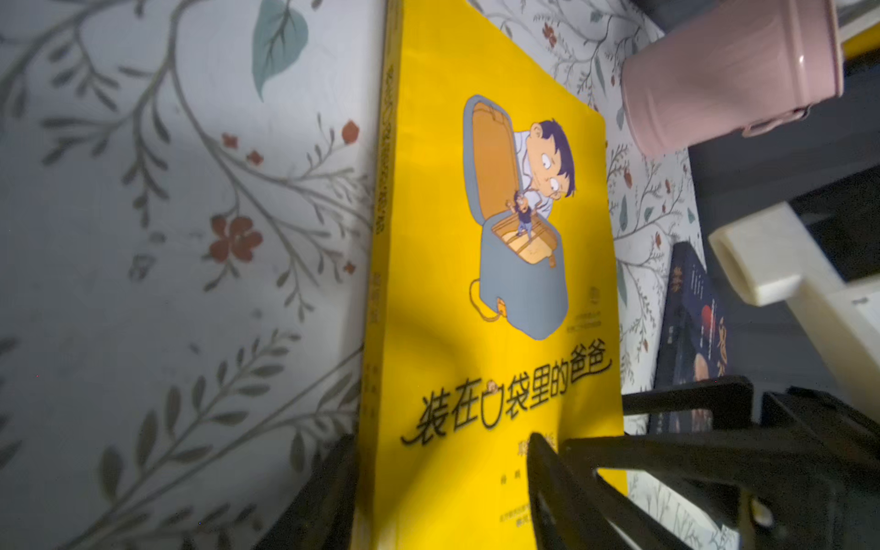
Is the bright yellow paperback book at (493, 354) misaligned with the gripper by more than 4.1 centimetres, going by the line the gripper points along? Format: JSON Answer: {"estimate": false}
Based on this photo, does the dark book at (692, 352) appear left of the end effector? Format: JSON Answer: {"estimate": false}
hey, quick one: if someone slid the dark book at (692, 352) over to the bright yellow paperback book at (493, 354), would it be getting closer to the camera or farther from it? Format: JSON Answer: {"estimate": "closer"}
